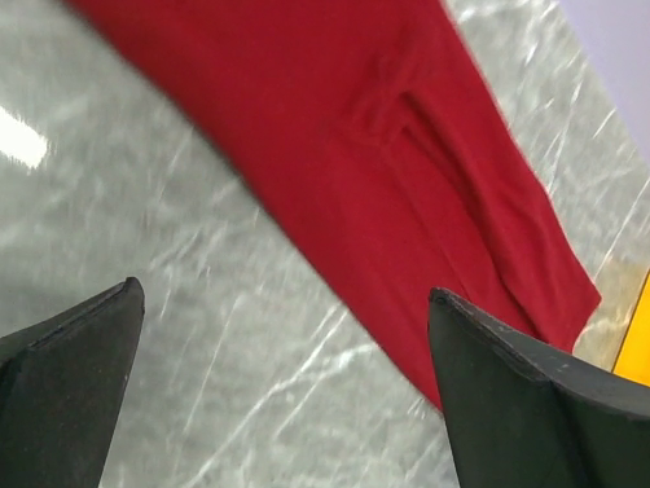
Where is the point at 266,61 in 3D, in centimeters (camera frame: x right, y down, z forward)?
(-3.9, -12.1, 33.3)

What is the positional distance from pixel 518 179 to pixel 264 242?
0.940 ft

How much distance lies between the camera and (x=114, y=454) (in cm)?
30.4

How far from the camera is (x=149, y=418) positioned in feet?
1.034

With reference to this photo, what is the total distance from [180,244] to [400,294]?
198 millimetres

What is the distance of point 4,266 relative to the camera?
25.8cm

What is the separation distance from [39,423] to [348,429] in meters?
0.358

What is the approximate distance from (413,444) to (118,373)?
1.305 feet

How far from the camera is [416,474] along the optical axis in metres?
0.479

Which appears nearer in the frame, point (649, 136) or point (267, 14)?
point (267, 14)

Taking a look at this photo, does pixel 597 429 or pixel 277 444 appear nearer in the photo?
pixel 597 429

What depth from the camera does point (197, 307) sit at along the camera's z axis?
12.89 inches

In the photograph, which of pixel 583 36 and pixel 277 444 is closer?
pixel 277 444

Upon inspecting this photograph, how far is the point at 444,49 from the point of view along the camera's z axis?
43.3 centimetres

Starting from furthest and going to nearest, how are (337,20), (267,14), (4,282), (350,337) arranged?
(350,337), (337,20), (267,14), (4,282)

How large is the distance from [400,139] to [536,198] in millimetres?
199

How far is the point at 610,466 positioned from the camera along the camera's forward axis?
0.063m

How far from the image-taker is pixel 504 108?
0.507m

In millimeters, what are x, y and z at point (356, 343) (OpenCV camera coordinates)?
(26, 81, 416)

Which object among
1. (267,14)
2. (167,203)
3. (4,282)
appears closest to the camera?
(4,282)

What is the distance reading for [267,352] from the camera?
364mm

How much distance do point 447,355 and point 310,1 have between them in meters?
0.297

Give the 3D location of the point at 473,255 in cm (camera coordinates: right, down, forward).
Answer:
(14.0, 1.1, 48.8)
